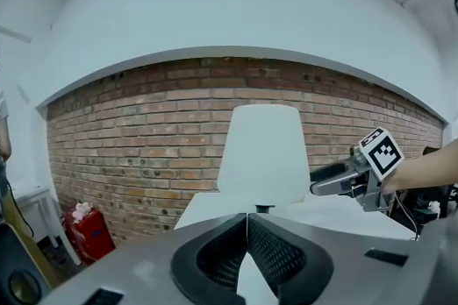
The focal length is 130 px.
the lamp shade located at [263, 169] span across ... 0.16 meters.
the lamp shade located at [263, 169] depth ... 0.21 meters.
